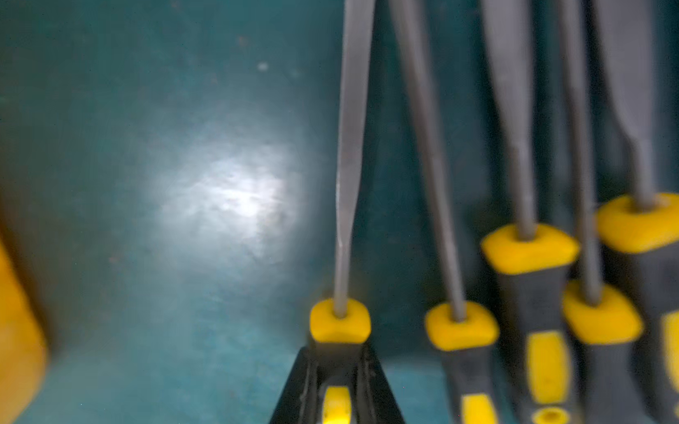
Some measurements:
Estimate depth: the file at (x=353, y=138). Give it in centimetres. ~7 cm
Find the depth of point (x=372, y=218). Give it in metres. ~0.08 m
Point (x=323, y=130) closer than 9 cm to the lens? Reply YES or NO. YES
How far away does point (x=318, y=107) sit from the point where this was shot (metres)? ~0.06 m
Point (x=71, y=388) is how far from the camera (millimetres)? ~115 mm
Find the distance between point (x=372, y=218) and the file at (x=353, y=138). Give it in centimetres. ~2 cm
